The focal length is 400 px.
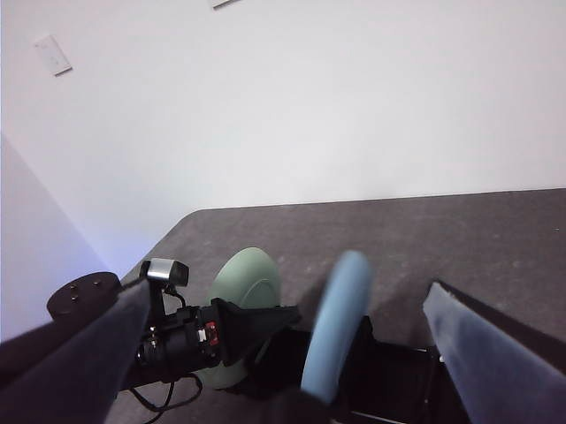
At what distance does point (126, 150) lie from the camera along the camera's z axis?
1.158 m

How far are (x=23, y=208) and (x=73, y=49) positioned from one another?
0.655 metres

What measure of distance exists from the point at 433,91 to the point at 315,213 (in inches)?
14.70

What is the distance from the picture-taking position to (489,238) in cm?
67.9

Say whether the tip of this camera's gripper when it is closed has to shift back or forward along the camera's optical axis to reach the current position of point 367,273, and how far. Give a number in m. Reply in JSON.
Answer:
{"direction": "forward", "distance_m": 0.330}

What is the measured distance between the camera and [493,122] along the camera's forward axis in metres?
0.713

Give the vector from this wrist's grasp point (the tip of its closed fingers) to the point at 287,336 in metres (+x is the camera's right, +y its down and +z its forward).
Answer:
(-0.003, 0.173, 0.497)

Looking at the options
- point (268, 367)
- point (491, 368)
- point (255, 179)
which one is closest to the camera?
point (491, 368)

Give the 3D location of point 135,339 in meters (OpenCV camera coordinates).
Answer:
(-0.045, 0.038, 0.116)

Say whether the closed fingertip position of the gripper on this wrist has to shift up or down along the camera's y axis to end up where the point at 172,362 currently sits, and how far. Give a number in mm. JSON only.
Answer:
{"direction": "down", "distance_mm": 121}

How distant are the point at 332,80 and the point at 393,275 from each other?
395 mm

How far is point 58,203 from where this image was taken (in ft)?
4.852

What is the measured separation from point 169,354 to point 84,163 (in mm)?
1075

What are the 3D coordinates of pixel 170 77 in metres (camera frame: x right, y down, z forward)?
(-0.283, -0.316, 0.945)

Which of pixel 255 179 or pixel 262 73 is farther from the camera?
pixel 255 179

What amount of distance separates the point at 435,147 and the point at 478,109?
105 mm

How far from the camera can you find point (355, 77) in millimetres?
770

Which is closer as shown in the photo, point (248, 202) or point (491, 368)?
point (491, 368)

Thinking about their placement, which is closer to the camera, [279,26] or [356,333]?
[356,333]

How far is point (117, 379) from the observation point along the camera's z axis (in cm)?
10.7

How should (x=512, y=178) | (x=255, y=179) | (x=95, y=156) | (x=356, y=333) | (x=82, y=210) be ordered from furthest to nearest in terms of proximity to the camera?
(x=82, y=210) → (x=95, y=156) → (x=255, y=179) → (x=512, y=178) → (x=356, y=333)

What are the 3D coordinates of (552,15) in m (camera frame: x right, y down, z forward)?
(0.390, -0.292, 0.591)

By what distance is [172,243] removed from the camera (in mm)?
1067

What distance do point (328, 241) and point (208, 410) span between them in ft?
1.287

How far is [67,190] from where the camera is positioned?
4.596 feet

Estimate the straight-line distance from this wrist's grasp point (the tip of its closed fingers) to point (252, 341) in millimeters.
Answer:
302

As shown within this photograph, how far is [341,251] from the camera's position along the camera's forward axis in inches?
31.22
